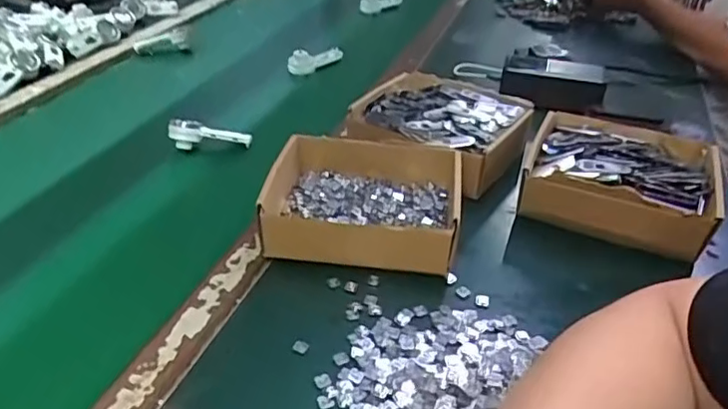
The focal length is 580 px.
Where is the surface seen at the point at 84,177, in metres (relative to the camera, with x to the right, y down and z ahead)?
(-0.385, -0.038, 0.796)

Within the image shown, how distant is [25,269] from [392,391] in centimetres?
59.8

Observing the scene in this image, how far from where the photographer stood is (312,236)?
0.471 m

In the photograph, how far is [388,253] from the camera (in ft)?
1.563

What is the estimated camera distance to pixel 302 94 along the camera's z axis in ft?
2.827

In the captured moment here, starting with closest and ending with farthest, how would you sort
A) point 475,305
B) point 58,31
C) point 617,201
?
point 475,305, point 617,201, point 58,31

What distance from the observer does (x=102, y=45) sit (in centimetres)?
91.0

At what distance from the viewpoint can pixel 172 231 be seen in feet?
2.467

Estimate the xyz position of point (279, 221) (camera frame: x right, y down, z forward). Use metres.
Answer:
(-0.067, 0.014, 0.463)

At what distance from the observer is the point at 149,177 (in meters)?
0.712

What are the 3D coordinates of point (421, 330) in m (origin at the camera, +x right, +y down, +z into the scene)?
(0.043, 0.096, 0.439)

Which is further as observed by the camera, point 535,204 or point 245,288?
point 535,204

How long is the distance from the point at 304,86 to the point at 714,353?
66.9cm

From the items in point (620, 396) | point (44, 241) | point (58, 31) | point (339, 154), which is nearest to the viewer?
point (620, 396)

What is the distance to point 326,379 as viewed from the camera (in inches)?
15.79

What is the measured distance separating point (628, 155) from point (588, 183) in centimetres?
8.2

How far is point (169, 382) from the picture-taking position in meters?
0.398

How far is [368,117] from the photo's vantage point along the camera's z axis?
2.033 feet

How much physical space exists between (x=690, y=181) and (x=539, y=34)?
0.574 metres

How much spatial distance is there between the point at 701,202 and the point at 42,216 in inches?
30.42

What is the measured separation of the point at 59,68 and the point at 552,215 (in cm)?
71.5

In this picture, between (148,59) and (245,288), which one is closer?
(245,288)

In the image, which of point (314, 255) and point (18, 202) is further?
point (18, 202)
